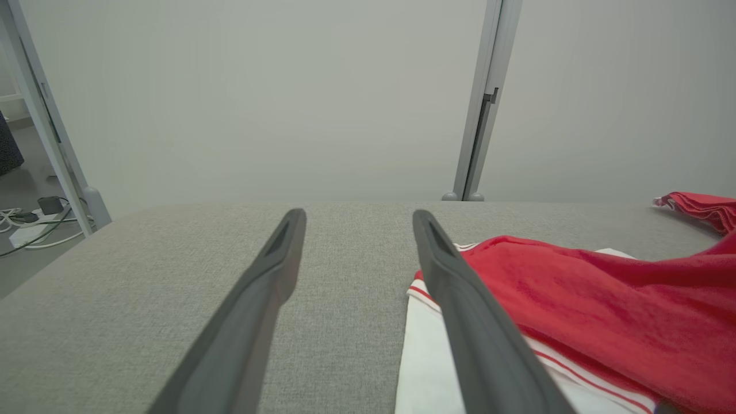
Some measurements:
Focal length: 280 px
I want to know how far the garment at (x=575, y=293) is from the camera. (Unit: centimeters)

21.2 cm.

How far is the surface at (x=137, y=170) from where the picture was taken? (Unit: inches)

27.8 in.

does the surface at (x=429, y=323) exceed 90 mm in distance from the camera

Yes.

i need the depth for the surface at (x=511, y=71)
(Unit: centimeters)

60.1 cm.

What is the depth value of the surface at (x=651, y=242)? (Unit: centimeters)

33.3 cm.

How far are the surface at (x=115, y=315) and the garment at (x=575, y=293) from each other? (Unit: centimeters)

37.7 cm.

